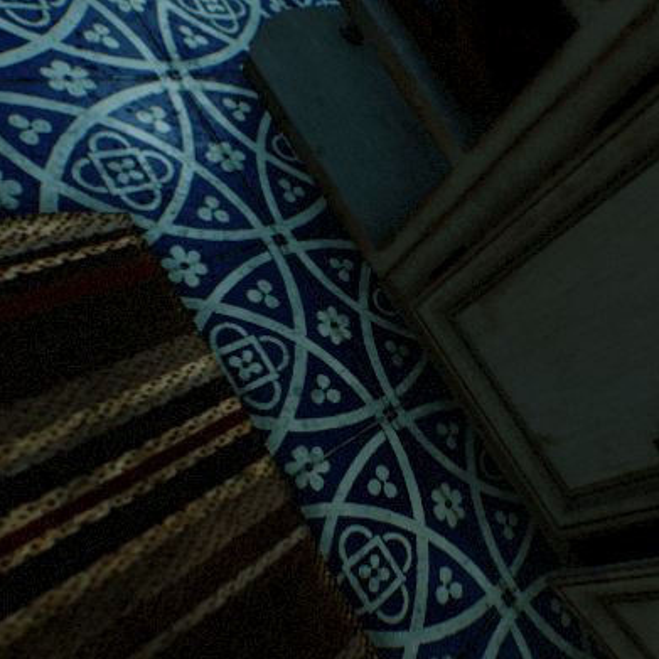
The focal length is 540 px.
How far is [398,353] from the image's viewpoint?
1.20 meters

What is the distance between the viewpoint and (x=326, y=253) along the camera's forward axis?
4.06 ft

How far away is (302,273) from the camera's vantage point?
1183 millimetres

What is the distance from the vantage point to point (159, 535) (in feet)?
2.67

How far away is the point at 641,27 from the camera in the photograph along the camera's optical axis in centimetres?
65

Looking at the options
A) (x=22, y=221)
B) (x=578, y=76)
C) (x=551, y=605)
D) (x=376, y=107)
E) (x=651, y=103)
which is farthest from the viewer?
(x=376, y=107)

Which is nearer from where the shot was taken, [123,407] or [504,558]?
[123,407]

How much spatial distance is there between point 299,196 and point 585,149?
70cm

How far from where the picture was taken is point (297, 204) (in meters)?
1.27

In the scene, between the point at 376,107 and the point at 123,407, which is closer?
the point at 123,407

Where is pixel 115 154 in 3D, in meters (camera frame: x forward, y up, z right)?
(1.12, 0.33, -0.40)

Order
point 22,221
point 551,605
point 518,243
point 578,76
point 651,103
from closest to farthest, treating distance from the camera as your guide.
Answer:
point 651,103, point 578,76, point 518,243, point 22,221, point 551,605

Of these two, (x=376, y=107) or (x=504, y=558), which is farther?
(x=376, y=107)

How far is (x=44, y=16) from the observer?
1.20 meters

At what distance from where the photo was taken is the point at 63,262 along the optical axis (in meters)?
0.95

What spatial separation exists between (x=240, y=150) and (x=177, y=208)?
0.77 ft

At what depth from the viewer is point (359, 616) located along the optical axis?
0.90 metres

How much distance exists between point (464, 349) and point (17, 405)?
2.43ft

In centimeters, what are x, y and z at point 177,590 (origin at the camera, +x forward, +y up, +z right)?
(78, -37, -21)

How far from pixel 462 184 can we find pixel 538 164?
150mm

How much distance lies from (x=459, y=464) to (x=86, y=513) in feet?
2.30

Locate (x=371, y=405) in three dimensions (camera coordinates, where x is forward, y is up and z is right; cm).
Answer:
(111, -16, 9)

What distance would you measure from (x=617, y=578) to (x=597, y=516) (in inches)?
4.7
